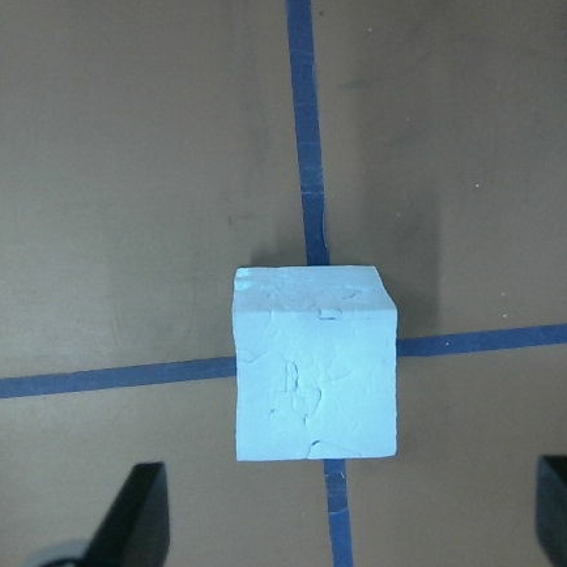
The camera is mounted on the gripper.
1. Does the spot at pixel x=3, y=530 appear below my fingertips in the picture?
Yes.
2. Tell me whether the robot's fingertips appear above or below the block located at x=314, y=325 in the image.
Below.
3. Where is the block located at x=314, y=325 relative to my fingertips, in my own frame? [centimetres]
0.8 centimeters left, 2.6 centimeters up, 5.9 centimeters forward.
